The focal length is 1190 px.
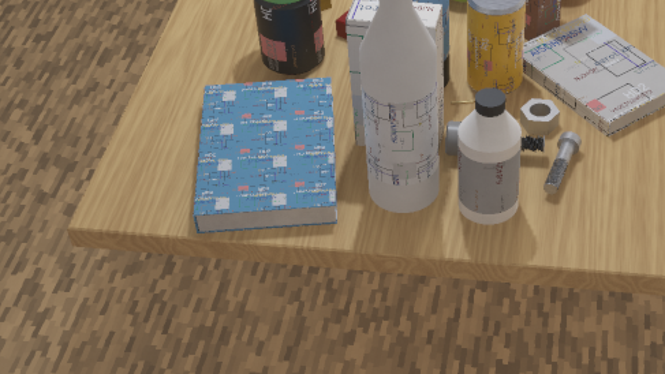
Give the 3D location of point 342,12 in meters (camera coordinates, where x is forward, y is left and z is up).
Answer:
(1.537, -0.012, 0.224)

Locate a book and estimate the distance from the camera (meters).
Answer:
(600, 74), 1.374 meters

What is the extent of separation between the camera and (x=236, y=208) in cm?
124.8

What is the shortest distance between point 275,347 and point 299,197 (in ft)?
2.720

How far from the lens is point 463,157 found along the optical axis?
47.13 inches

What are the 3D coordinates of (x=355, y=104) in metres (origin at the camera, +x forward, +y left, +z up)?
(1.304, -0.025, 0.090)

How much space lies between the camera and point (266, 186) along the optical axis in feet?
4.163

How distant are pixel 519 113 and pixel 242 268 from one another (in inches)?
36.43

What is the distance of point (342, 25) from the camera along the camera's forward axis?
1.481 metres

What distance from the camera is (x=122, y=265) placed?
2206 mm

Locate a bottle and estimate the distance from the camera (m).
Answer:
(399, 92), 1.150 m

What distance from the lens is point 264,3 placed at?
1385mm

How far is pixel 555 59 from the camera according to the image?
1.400 meters

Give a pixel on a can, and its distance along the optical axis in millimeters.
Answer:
[496, 36], 1329 millimeters

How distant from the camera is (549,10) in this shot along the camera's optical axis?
143.4 cm
